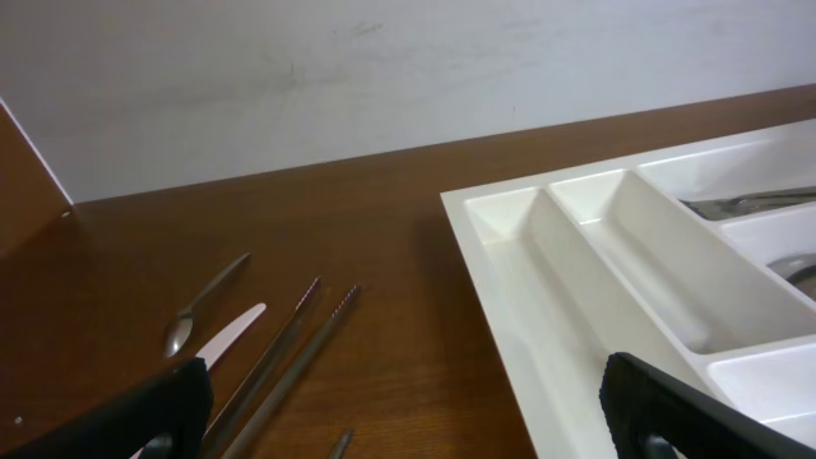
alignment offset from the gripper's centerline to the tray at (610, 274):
14 cm to the right; 8 cm down
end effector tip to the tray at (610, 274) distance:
23 cm
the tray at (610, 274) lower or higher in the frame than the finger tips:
higher
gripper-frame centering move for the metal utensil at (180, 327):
20 cm to the left; 16 cm down
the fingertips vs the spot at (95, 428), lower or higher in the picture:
higher
